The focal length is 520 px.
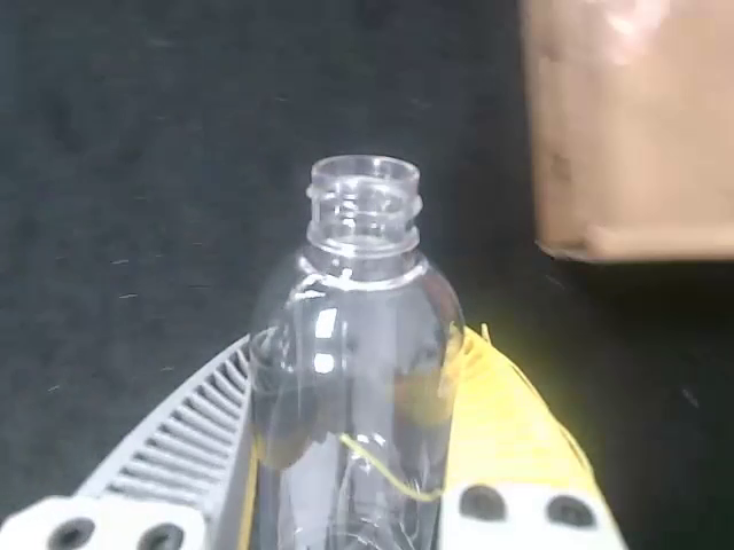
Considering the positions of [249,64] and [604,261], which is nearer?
[604,261]

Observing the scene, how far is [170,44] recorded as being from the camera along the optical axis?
7.66 inches

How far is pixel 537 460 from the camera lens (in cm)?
8.8

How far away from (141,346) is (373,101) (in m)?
0.125

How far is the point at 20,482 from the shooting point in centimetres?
20.2

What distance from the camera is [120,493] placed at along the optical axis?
0.079m

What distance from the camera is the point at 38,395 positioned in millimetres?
201

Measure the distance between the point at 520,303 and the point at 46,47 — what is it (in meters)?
0.201

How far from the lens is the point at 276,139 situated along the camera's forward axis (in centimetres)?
19.2

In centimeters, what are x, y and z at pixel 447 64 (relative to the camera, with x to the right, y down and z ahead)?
(3.3, -7.2, 18.5)

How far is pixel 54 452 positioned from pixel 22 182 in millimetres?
104

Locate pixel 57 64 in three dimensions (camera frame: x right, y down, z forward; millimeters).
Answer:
(-112, -77, 199)

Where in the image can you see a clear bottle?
(358,285)

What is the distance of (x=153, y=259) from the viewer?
0.195 metres

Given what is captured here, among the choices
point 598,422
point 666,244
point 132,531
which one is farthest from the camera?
point 598,422

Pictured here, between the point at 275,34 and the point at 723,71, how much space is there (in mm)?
151

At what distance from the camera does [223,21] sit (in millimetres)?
193

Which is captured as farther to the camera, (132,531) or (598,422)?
(598,422)
